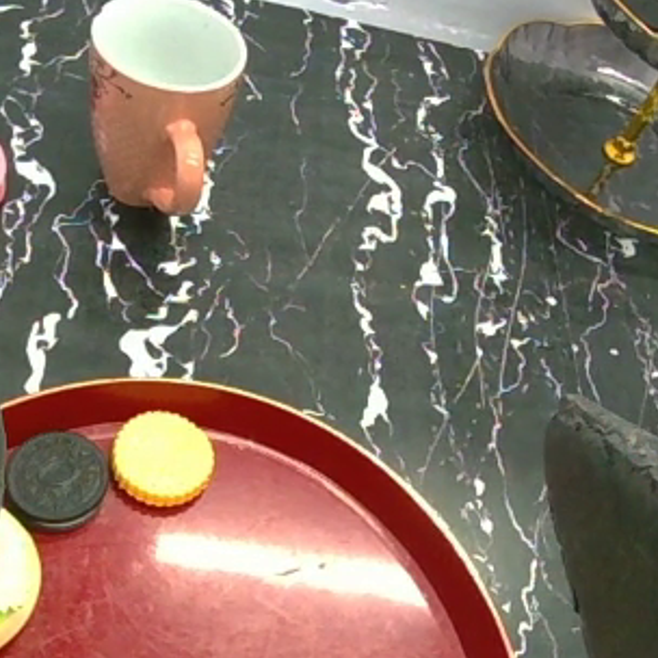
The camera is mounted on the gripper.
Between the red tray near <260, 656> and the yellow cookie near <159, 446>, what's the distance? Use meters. 0.104 meters
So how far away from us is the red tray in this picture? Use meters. 0.402 meters
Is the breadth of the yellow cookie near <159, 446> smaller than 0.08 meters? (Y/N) Y
